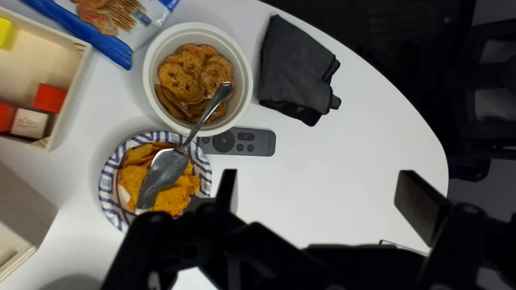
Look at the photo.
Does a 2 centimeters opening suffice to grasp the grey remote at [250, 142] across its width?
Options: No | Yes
No
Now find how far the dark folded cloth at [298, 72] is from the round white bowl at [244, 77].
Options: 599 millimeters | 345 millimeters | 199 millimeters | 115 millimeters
115 millimeters
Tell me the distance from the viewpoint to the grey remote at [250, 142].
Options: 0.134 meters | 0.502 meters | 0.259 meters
0.502 meters
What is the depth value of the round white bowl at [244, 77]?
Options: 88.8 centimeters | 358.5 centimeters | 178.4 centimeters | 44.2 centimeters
44.2 centimeters
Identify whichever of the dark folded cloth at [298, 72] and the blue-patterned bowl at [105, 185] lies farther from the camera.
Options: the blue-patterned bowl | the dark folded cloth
the dark folded cloth
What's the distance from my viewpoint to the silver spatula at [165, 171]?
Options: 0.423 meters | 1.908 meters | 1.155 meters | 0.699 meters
0.423 meters
